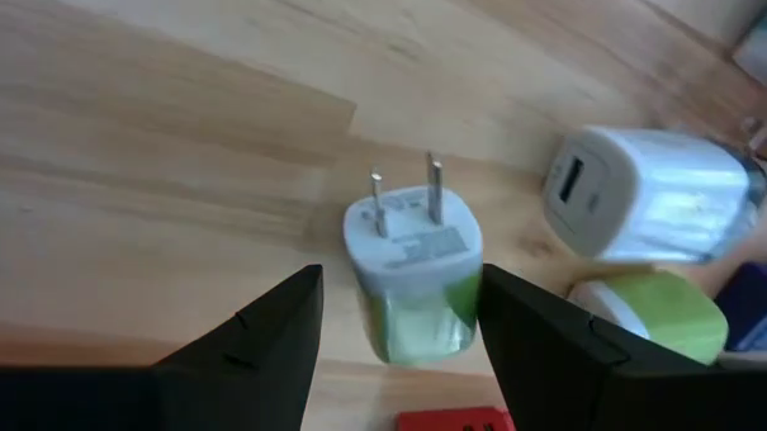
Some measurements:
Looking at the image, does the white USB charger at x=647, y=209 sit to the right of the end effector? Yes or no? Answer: Yes.
